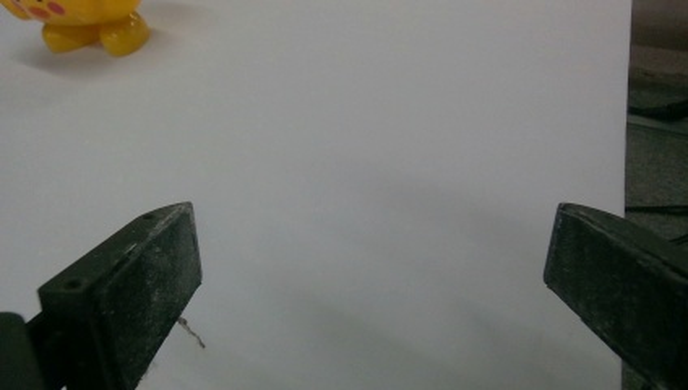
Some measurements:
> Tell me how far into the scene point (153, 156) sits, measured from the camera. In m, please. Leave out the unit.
0.187
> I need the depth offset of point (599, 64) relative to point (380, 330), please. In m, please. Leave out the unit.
0.077
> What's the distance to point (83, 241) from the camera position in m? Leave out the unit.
0.155
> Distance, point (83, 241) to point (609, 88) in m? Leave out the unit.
0.262
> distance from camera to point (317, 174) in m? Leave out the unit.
0.164
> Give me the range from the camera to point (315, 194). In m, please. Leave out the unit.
0.157
